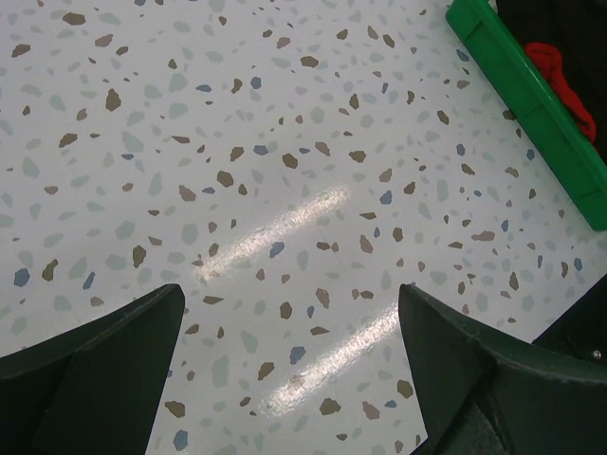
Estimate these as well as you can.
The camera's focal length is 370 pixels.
<question>If the green tray @ column 565, row 149 were pushed to the right in the image, would it end up nearer the photo's centre?</question>
<answer>No</answer>
<question>Suppose a half-photo thumbnail must include the part of the dark cloth @ column 572, row 26. Which half, right or left, should it show?</question>
<answer>Right</answer>
